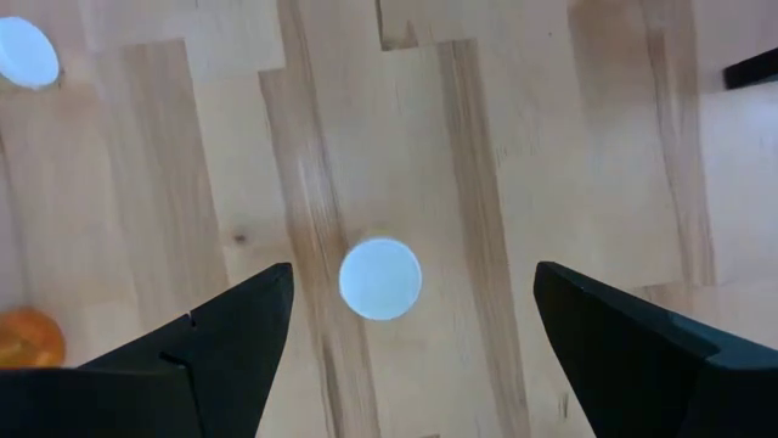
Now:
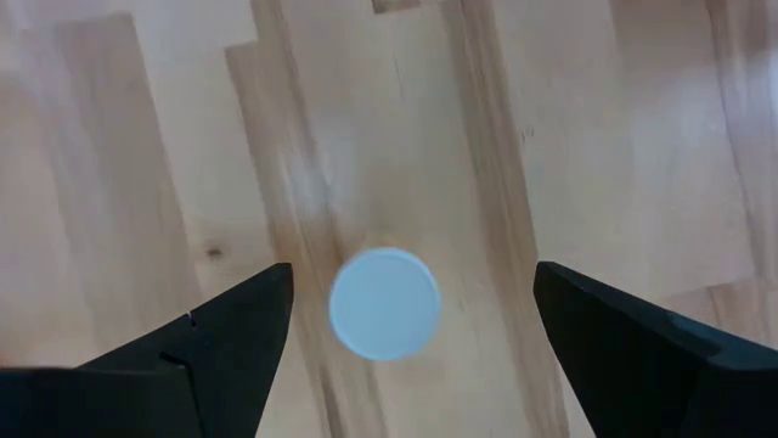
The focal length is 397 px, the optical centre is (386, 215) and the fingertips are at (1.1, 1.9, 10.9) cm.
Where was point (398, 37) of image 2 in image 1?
[400, 70]
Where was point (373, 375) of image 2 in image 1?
[366, 343]
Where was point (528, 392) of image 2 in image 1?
[493, 364]
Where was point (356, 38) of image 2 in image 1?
[366, 69]
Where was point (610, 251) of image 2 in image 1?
[567, 251]
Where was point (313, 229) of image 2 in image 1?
[323, 222]
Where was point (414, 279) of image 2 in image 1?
[404, 264]
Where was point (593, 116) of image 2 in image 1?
[557, 142]
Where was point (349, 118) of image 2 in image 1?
[357, 134]
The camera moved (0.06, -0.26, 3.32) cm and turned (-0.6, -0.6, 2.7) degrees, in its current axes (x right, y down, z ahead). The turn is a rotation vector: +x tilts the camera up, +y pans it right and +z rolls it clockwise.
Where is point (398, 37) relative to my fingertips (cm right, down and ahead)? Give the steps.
Match in image 1: (400, 70)
Lens distortion: small
Without the rotation = (400, 70) rotated by (0.6, 0.6, -2.7) degrees = (397, 65)
Parallax in y = 65 - 37 = 28 px
Pixels from centre = 65 - 215 = -150 px
Depth = (focal length * move down - pixels from centre * move ahead) / parallax = (397 * (-0.26) - (-150) * 3.32) / 28 = (-103.22 - (-498)) / 28 = 394.78 / 28 = 14.1 cm
Right of the camera = (x - centre x) * depth / focal length = (398 - 386) * 14.1 / 397 = 0.4 cm
Down from the camera = (y - centre y) * depth / focal length = (37 - 215) * 14.1 / 397 = -6.3 cm
From the fingertips = (right, down, depth) - fingertips = (0.4, -6.3, 14.1) - (1.1, 1.9, 10.9) = (-0.7, -8.2, 3.2) cm
Between the fingers? no
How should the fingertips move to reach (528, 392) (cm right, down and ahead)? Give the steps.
Match in image 1: (493, 364)
Lens distortion: small
Without the rotation = (493, 364) rotated by (0.6, 0.6, -2.7) degrees = (504, 354)
Parallax in y = 354 - 392 = -38 px
Pixels from centre = 354 - 215 = 139 px
Depth = (focal length * move down - pixels from centre * move ahead) / parallax = (397 * (-0.26) - 139 * 3.32) / (-38) = (-103.22 - 461.48) / (-38) = -564.7 / (-38) = 14.9 cm
Right of the camera = (x - centre x) * depth / focal length = (528 - 386) * 14.9 / 397 = 5.3 cm
Down from the camera = (y - centre y) * depth / focal length = (392 - 215) * 14.9 / 397 = 6.6 cm
From the fingertips = (right, down, depth) - fingertips = (5.3, 6.6, 14.9) - (1.1, 1.9, 10.9) = (4.2, 4.7, 4.0) cm
Between the fingers? no
